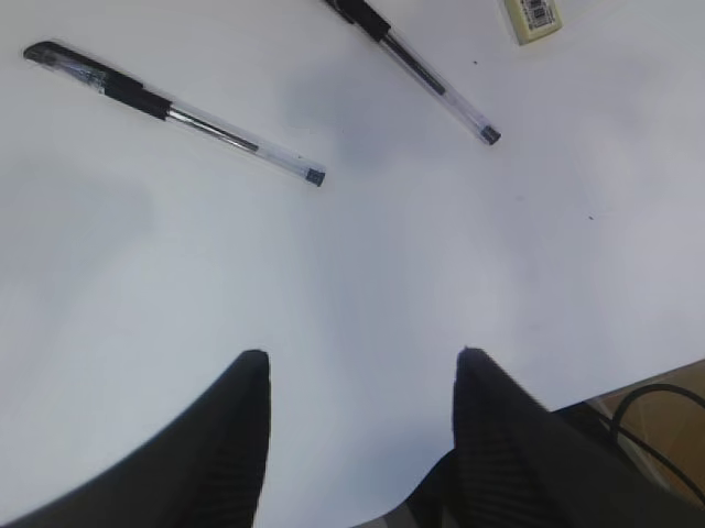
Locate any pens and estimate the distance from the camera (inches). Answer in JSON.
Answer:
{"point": [175, 112], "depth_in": 10.7}
